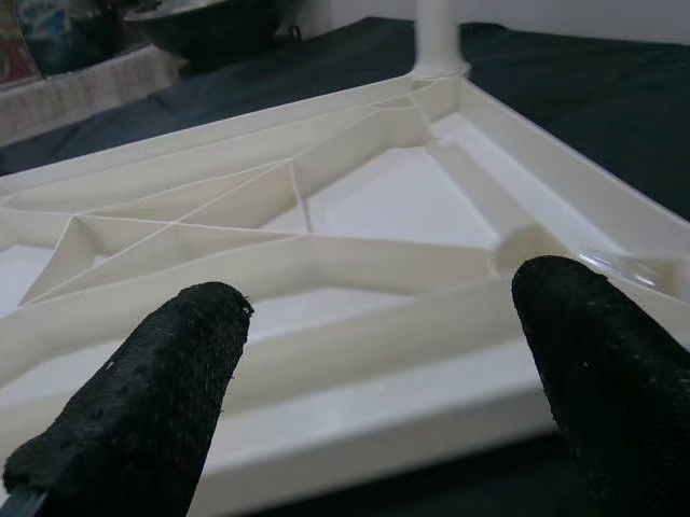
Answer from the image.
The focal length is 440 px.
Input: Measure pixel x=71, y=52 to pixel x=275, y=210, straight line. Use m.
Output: 0.947
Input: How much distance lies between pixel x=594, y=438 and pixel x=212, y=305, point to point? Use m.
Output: 0.071
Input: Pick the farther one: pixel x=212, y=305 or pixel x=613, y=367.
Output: pixel x=212, y=305
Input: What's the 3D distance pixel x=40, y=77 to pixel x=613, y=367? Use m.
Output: 1.176
